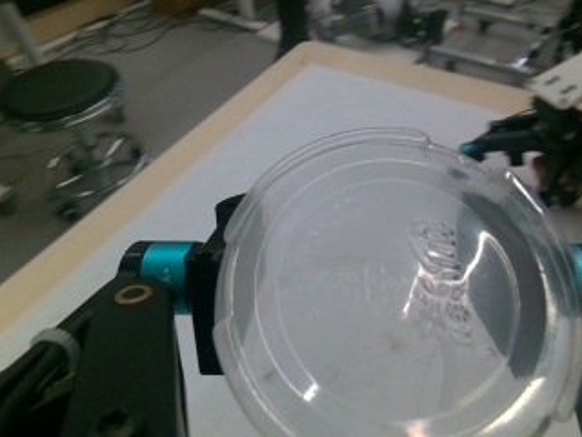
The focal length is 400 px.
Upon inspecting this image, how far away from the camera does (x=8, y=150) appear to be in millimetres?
1688

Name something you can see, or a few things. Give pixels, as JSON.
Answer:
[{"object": "clear lid", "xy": [399, 290]}]

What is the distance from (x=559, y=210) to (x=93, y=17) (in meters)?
2.705

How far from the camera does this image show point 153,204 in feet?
1.614

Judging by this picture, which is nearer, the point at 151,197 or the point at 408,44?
the point at 151,197

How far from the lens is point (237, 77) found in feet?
6.474

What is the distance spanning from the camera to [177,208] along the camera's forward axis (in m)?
0.486

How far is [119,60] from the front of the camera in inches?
84.62

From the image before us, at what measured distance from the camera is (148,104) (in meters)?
1.843

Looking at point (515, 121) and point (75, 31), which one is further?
point (75, 31)

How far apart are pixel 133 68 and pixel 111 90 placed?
1.095 m

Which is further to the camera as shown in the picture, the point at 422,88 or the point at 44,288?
the point at 422,88

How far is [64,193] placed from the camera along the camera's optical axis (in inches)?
53.83

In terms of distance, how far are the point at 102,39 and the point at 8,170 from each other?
1.112 meters

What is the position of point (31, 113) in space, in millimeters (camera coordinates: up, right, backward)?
(262, -644, -1042)

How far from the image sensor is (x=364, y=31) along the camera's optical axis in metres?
1.905

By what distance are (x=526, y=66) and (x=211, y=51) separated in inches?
62.56

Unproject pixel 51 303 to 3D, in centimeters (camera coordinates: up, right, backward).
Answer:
(-8.3, -23.4, -40.9)
